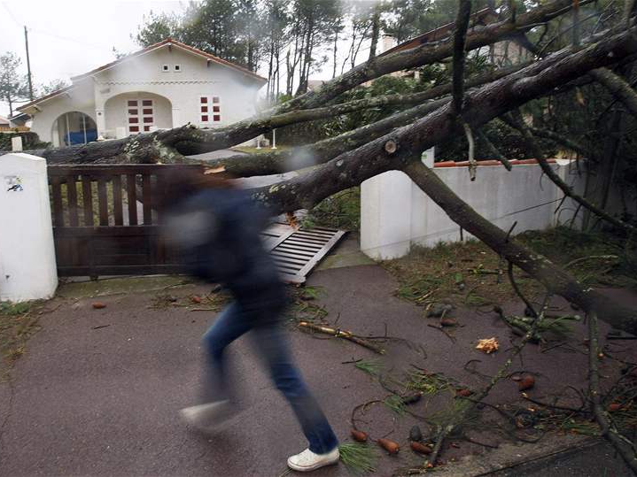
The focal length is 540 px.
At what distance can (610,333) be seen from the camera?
457cm

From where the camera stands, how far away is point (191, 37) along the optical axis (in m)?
12.6

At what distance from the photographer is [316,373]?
410 centimetres

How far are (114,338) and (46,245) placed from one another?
4.89 feet

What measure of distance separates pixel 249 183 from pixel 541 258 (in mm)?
4447

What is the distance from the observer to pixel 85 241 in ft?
19.9

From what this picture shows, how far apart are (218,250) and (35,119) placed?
75.7ft

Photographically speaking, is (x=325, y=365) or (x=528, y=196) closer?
(x=325, y=365)

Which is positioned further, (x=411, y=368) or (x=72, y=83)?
(x=72, y=83)

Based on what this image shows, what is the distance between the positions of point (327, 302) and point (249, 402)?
207 centimetres

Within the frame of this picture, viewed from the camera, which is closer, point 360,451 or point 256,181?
point 360,451

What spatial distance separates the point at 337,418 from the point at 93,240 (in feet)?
12.5

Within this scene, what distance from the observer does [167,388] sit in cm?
382

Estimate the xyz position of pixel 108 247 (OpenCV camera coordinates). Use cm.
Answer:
(-236, 10, 612)

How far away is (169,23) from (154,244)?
25.7ft

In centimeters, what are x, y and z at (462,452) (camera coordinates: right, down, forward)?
(84, 126, 317)

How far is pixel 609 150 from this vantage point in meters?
7.59

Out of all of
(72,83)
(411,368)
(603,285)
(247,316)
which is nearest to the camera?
(247,316)

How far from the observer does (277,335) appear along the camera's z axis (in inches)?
109

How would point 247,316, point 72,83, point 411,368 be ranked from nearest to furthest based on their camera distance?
point 247,316
point 411,368
point 72,83

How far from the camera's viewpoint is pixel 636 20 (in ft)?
11.9

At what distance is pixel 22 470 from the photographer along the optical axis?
297cm

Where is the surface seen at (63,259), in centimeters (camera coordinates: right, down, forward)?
(-282, 24, 604)
